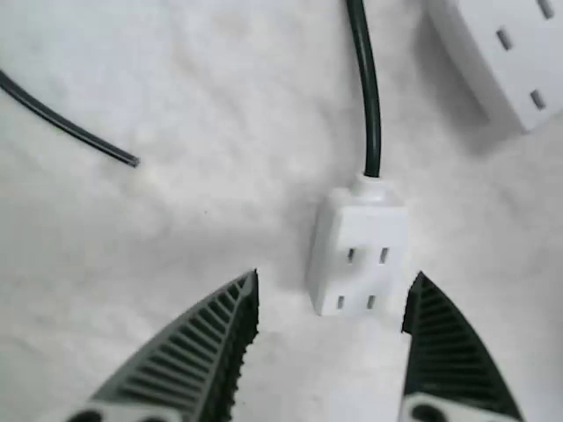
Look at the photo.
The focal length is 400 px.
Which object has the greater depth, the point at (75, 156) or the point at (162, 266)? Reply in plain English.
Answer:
Between the point at (75, 156) and the point at (162, 266), the object deeper in the scene is the point at (162, 266).
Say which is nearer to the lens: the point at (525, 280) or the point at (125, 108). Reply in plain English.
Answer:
Of the point at (125, 108) and the point at (525, 280), the one nearer the lens is the point at (125, 108).
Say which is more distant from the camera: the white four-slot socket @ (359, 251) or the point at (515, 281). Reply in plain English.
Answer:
Ranking the white four-slot socket @ (359, 251) and the point at (515, 281) by depth, the farther comes out as the point at (515, 281).
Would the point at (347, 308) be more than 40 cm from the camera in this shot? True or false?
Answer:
False.
